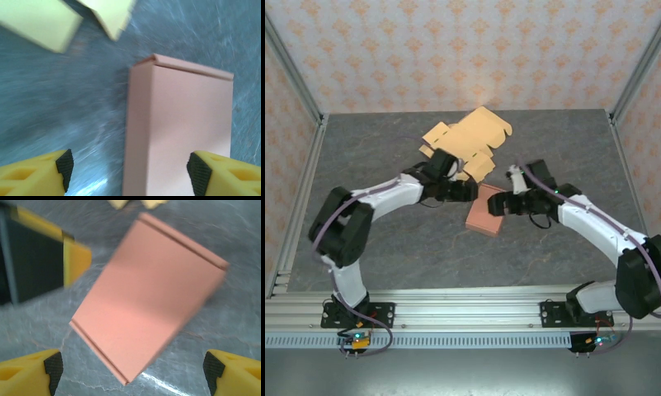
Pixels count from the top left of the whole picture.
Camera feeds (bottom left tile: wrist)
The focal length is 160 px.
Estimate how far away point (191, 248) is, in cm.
14.7
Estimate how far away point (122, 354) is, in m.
0.168
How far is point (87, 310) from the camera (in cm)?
18.8
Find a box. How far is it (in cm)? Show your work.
Position in the image: (148, 296)
Opposite edges: (104, 364), (188, 237)
Size in the image = √((188 - 104)² + (364 - 237)²) = 152 px
Real size ≈ 15.6 cm
Depth = focal length × real size / size in the image = 160 × 15.6 / 152 = 16.4 cm
